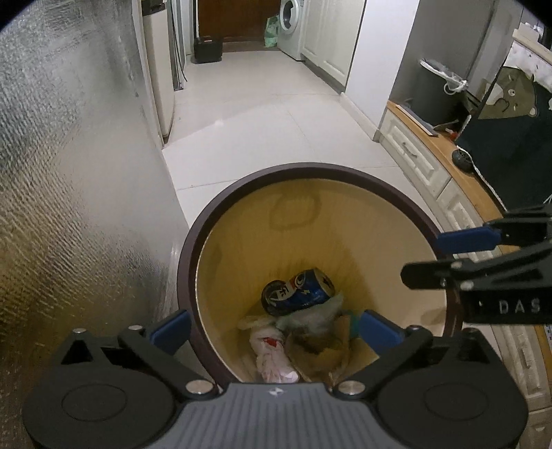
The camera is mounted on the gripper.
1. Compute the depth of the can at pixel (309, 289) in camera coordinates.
about 37.9 centimetres
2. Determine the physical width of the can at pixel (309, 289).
about 5.0 centimetres
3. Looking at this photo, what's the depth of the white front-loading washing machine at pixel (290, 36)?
about 180.0 centimetres
